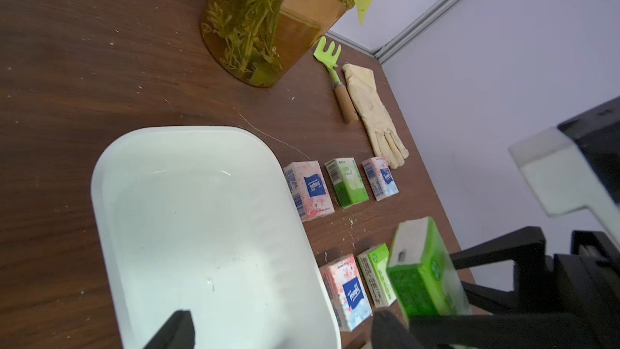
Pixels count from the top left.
<question>Is the vase at 274,1 left or right of the robot hand?</question>
<answer>Left, judging by the image.</answer>
<question>how far till the fingertips are even with the green-and-white pocket tissue packet at 421,273</question>
<answer>0.046 meters or so.</answer>
<question>Gripper-frame vertical error to the vase at 274,1?</question>
<answer>Shift 0.114 meters up to line up.</answer>
